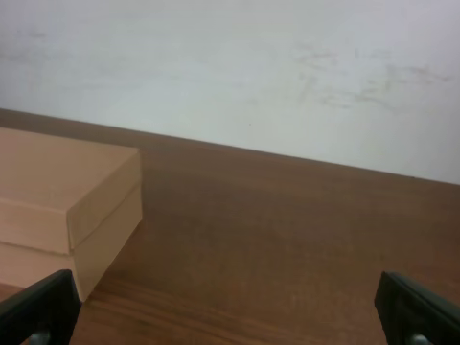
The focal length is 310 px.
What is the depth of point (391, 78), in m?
0.535
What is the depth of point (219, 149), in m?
0.628
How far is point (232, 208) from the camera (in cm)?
44.3
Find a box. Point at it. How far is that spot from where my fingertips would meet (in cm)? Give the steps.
Where the fingertips would meet: pixel (228, 285), depth ≈ 9.5 cm
Box: pixel (34, 209), depth ≈ 23.7 cm
Ahead = object depth - fingertip depth = 23.7 - 9.5 = 14.2 cm
Right of the fingertips ≈ -14.9 cm
Down from the fingertips ≈ -0.6 cm
Distance = sqrt(ahead^2 + right^2 + down^2) = sqrt(14.2^2 + (-14.9)^2 + (-0.6)^2) = 20.6 cm
